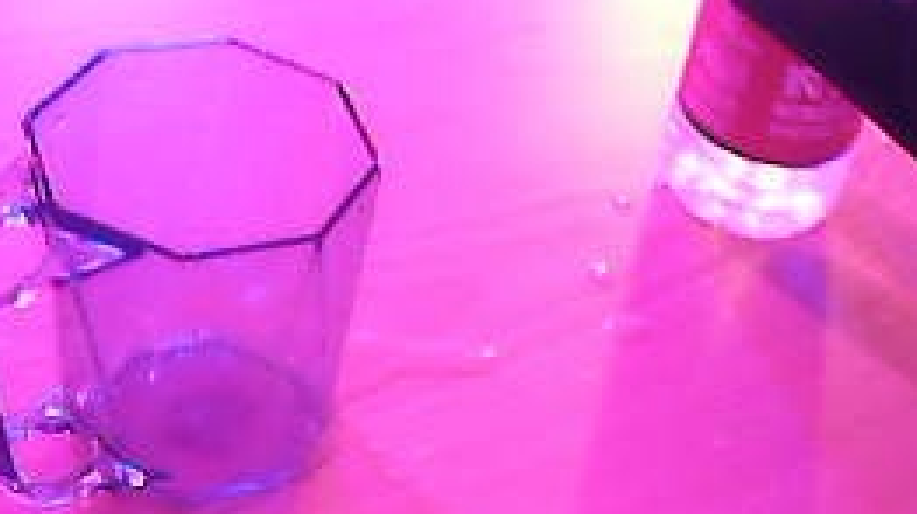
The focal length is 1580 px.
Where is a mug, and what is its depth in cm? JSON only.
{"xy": [155, 274], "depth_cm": 35.7}
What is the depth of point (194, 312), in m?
0.369
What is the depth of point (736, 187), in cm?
54.5
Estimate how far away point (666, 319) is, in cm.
51.9
